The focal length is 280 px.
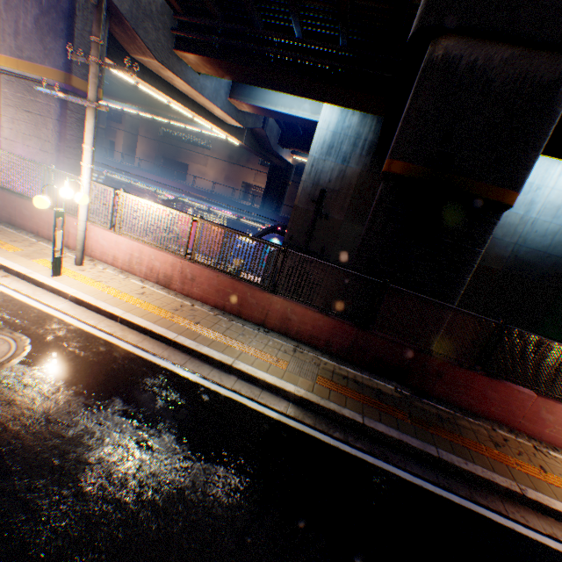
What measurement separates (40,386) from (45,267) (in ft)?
14.3

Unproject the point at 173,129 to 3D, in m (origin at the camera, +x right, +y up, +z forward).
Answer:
(-20.21, 28.45, 52.78)

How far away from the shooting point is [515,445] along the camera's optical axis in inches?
234

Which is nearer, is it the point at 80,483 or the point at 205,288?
the point at 80,483

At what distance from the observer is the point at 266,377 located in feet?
18.6

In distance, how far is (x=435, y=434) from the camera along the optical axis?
5531mm

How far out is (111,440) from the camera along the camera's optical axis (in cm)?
380

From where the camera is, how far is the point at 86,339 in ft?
18.0

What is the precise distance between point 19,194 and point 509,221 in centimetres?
2119

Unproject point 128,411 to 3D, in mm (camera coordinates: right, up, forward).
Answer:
(-2321, -1987, 4281)

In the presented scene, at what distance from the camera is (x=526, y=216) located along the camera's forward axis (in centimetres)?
1467

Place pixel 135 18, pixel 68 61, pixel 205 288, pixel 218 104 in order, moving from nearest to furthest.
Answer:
pixel 205 288, pixel 68 61, pixel 135 18, pixel 218 104

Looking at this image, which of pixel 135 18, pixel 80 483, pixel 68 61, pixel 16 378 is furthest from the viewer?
pixel 135 18

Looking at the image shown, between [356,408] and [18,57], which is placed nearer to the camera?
[356,408]

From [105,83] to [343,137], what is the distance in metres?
30.9

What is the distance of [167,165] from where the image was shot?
56.8m

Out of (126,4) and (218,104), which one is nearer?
(126,4)

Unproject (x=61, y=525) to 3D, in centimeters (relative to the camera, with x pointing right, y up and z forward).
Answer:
(-222, -247, 284)

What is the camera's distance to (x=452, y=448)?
5.29 m

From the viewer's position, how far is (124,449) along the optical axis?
3.73 m

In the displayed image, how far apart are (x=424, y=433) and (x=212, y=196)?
101 feet

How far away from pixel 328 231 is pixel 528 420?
13030 millimetres

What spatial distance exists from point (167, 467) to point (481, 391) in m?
6.68
